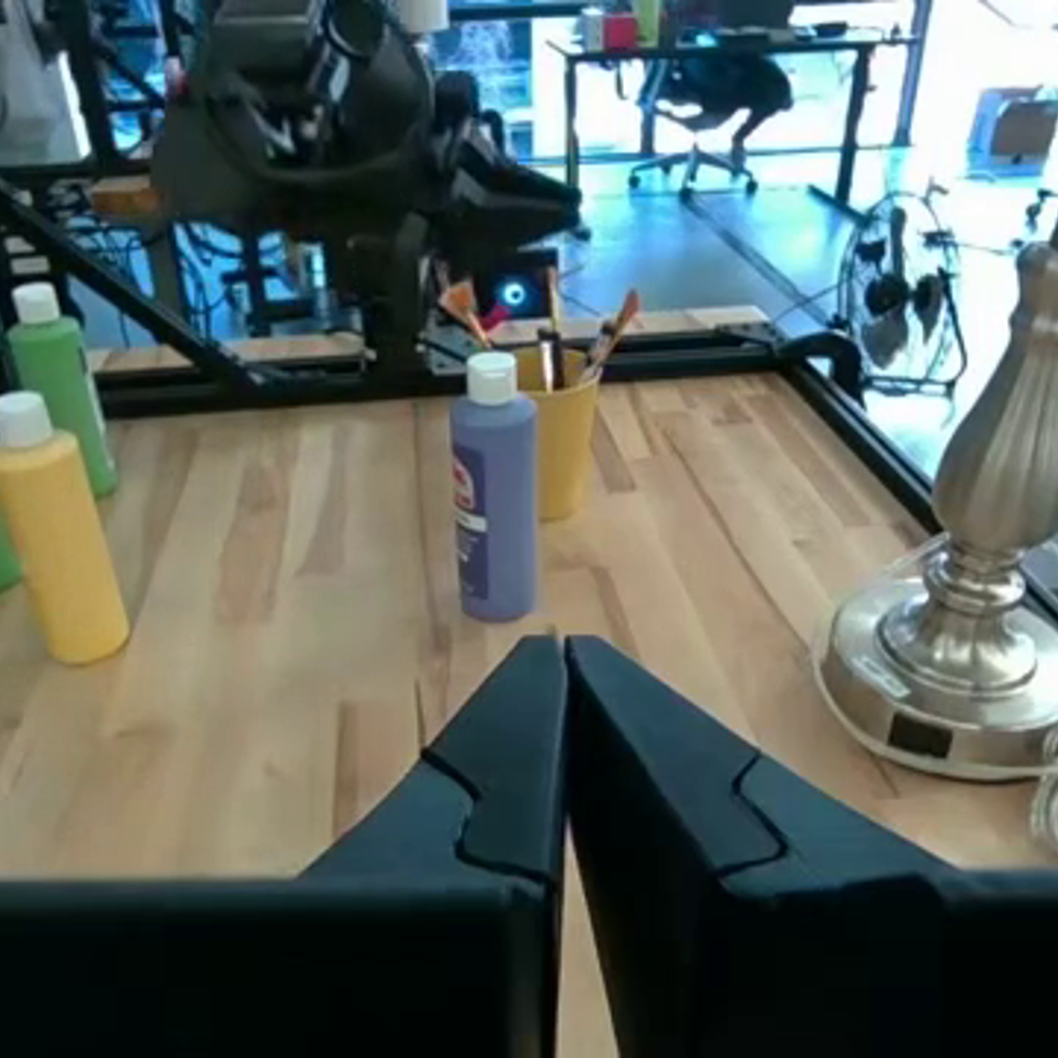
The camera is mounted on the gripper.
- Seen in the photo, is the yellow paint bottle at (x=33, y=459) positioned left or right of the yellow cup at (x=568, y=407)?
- Left.
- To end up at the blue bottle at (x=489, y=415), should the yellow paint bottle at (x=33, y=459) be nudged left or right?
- Right.
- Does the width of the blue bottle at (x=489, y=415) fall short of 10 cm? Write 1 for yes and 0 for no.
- 1
